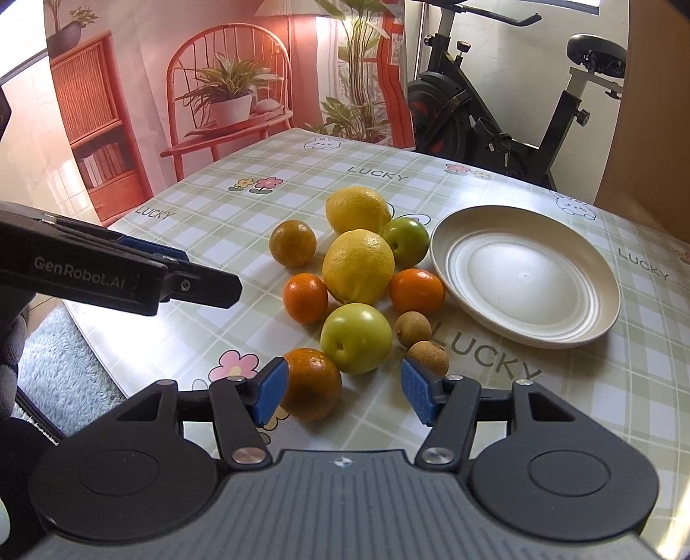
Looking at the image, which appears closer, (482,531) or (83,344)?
(482,531)

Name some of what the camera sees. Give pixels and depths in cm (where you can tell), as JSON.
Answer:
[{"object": "cream-coloured round plate", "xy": [599, 318], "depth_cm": 20.6}, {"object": "green-checked vinyl tablecloth", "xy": [215, 310]}, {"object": "brownish-orange mottled citrus", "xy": [292, 243], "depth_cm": 27.3}, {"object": "darker green round fruit", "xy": [406, 241], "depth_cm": 26.5}, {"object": "big yellow lemon", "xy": [357, 272], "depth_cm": 22.6}, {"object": "pale green round fruit", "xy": [355, 338], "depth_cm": 18.9}]

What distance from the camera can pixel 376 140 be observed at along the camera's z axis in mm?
1151

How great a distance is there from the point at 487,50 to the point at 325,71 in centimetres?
74.6

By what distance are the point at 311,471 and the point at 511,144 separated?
1041 millimetres

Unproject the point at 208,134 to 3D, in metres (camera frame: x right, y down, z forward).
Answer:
(-0.399, -0.452, 0.832)

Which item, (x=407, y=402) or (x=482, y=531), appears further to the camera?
(x=407, y=402)

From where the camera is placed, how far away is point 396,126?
1.165 metres

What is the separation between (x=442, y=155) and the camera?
3.927 ft

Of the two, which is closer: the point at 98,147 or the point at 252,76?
the point at 98,147

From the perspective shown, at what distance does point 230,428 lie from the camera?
0.218 feet

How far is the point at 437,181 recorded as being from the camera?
16.86 inches

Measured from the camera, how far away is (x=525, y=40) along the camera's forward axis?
847 mm

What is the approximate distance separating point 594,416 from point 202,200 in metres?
0.508

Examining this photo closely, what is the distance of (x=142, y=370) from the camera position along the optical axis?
0.711 ft

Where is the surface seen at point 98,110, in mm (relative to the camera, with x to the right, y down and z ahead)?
(-666, -481, 593)

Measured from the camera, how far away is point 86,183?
69.7cm

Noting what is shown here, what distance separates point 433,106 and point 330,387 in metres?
1.264
